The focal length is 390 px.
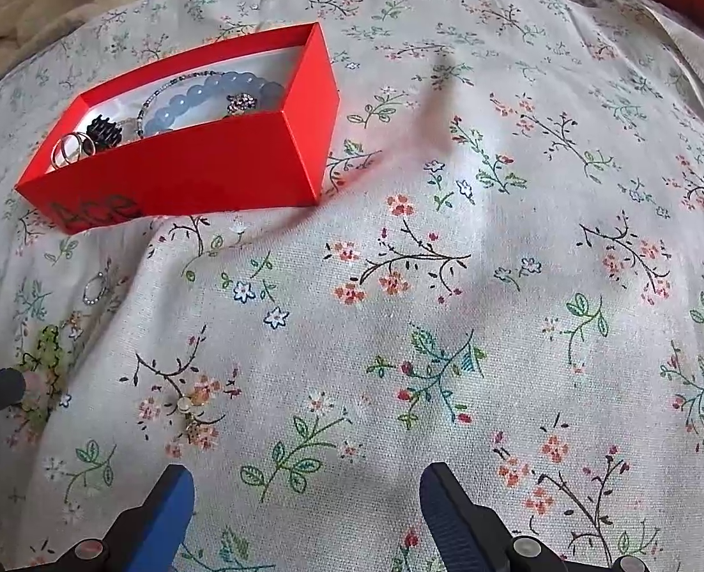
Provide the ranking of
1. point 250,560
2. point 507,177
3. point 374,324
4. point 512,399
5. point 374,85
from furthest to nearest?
point 374,85
point 507,177
point 374,324
point 512,399
point 250,560

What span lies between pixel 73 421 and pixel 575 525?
0.205 m

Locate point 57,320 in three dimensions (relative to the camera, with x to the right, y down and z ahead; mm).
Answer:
(-169, 12, 182)

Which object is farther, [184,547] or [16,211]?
[16,211]

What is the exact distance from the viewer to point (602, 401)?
0.421ft

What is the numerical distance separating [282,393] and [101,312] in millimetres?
116

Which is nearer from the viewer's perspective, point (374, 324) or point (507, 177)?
point (374, 324)

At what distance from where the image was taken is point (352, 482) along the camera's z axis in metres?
0.122

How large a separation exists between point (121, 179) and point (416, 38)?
0.886ft

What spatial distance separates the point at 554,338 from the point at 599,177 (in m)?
0.112

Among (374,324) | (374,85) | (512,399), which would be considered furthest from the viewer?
(374,85)

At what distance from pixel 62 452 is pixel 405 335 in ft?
0.501

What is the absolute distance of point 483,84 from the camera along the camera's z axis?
8.69 inches

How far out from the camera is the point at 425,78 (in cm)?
23.6

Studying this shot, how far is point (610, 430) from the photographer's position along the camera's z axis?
0.121m

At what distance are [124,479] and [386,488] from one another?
0.342 ft

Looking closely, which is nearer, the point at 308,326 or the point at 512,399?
the point at 512,399

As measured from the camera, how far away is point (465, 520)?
0.257 feet

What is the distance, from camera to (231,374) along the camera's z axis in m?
0.146

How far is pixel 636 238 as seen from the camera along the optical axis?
0.529 ft

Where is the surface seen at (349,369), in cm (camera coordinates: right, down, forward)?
(-0.1, 3.1, 14.5)

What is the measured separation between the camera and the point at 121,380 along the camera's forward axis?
5.74 inches

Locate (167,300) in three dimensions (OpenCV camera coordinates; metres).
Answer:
(-0.081, 0.004, 0.161)
